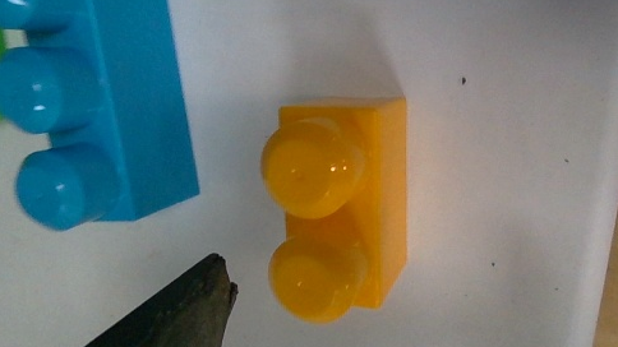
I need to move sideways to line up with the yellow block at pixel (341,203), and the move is 0.8 inches to the left.
